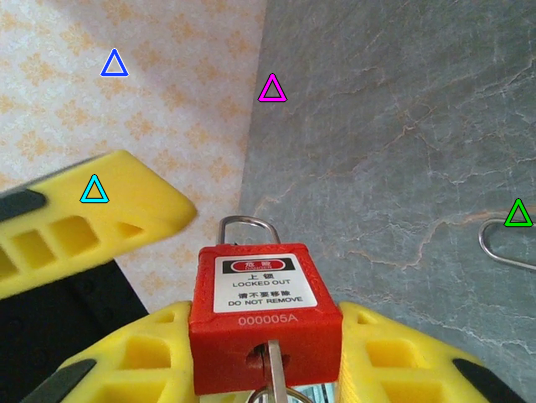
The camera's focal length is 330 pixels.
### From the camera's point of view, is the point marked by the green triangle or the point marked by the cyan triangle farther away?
the point marked by the green triangle

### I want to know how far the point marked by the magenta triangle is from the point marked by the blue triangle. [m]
0.33 m

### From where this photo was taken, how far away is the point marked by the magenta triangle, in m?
0.60 m

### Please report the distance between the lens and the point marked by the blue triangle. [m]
0.65 m

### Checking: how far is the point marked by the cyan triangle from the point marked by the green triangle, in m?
0.24 m

